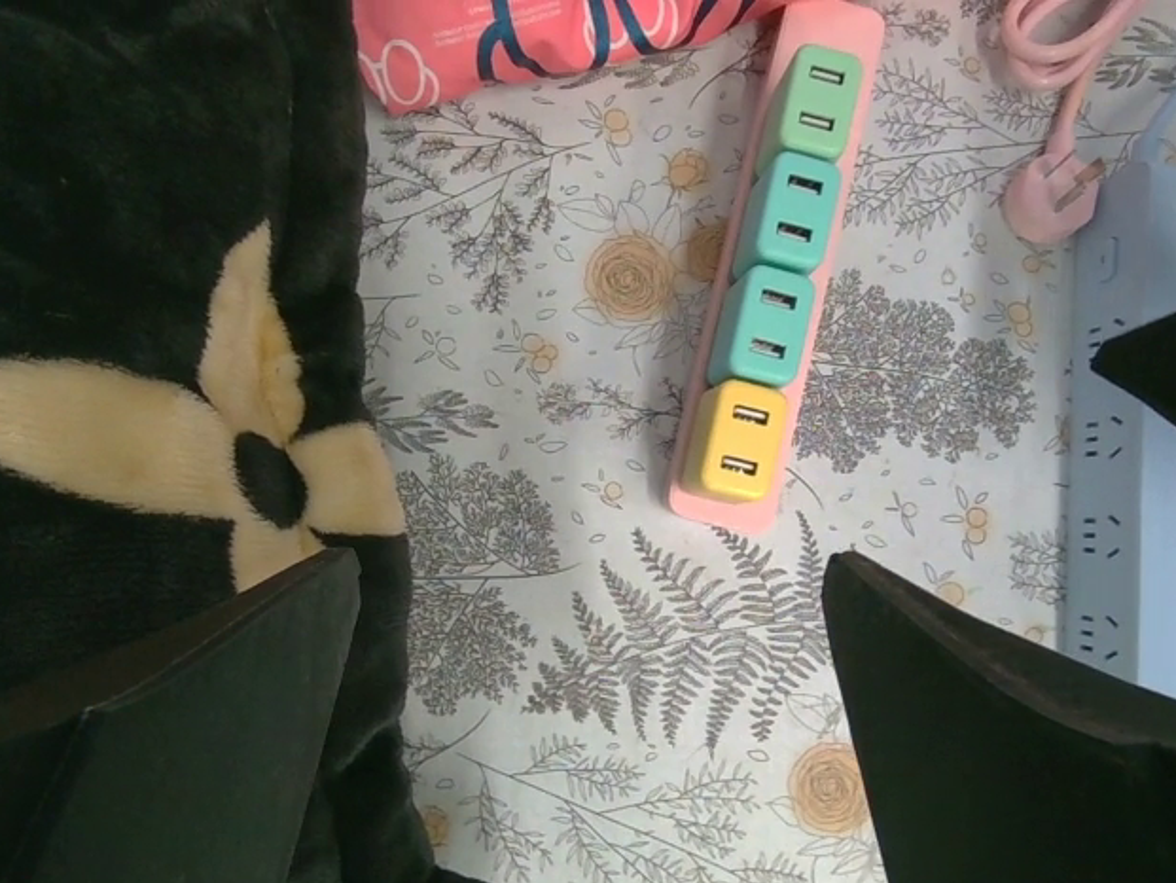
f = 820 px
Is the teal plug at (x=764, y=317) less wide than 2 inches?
Yes.
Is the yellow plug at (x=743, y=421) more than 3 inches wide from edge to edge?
No.
